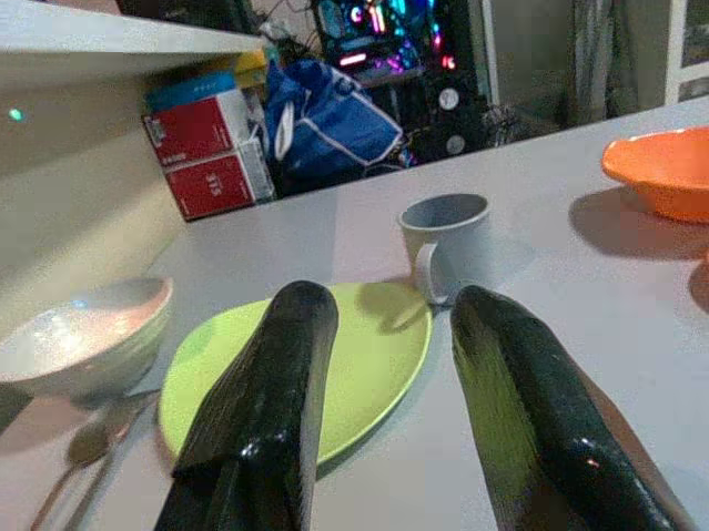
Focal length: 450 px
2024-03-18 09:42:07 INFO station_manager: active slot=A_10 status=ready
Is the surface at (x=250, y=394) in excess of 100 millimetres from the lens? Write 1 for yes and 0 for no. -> 0
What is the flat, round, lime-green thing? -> It is a plate.
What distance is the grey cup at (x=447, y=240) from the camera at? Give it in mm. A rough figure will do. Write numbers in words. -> Three hundred fifty-seven millimetres.
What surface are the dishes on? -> They are on a plain white tabletop.
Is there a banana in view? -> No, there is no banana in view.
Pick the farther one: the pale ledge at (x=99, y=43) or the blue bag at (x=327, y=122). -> The blue bag.
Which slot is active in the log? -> The active slot is A_10.
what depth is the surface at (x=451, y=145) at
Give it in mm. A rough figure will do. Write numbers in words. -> One thousand eighty-one millimetres.
